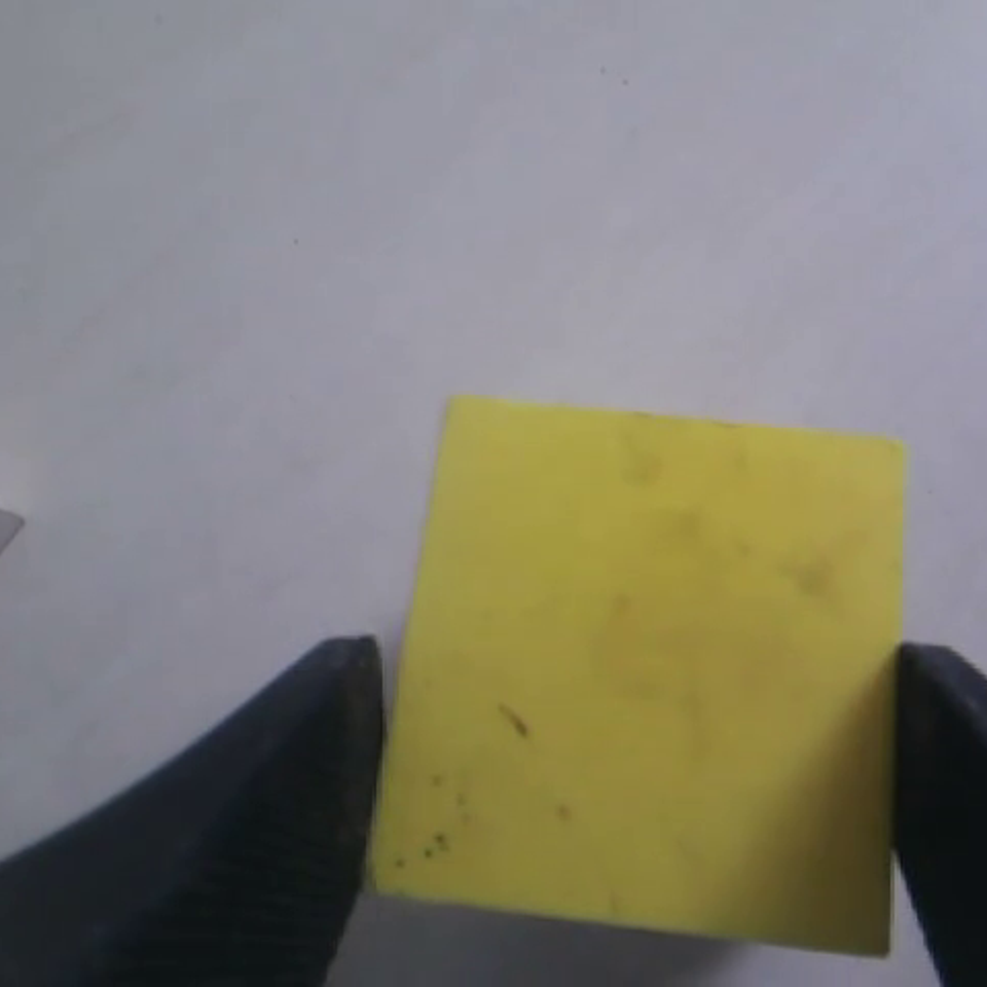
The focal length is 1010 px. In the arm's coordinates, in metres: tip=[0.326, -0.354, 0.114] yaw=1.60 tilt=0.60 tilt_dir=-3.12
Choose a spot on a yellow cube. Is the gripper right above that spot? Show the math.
Yellow cube: at (642, 735)
Where the gripper would land: (650, 717)
Gap right in the picture ≈ -0.001 m
Gap up in the picture ≈ -0.002 m
Picture right, in the arm's axes = (cos(yaw), sin(yaw)) = (cos(1.60), sin(1.60)) = (-0.029, 1.000)
Picture up, in the arm's axes = (-sin(yaw), cos(yaw)) = (-1.000, -0.029)
Move = gap right × picture right + gap up × picture up = -0.001 × (-0.029, 1.000) + (-0.002) × (-1.000, -0.029) = (0.002, -0.001) m
New position = tip + move = (0.326, -0.354) + (0.002, -0.001) = (0.328, -0.355) m
Length of the move = √(0.002² + (-0.001)²) = 0.002 m
Lined up (within 0.02 m)? 0.002 < 0.02, so yes
